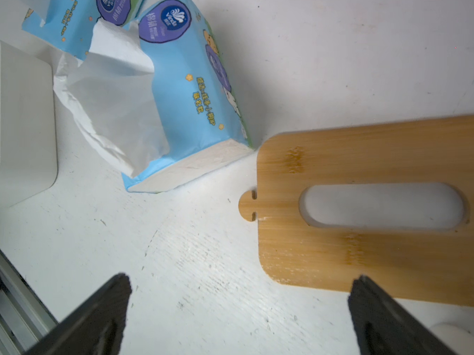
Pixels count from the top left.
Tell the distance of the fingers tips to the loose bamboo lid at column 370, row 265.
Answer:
Approx. 12.0 cm.
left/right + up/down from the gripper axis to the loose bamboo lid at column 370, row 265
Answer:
9.4 cm right, 5.1 cm down.
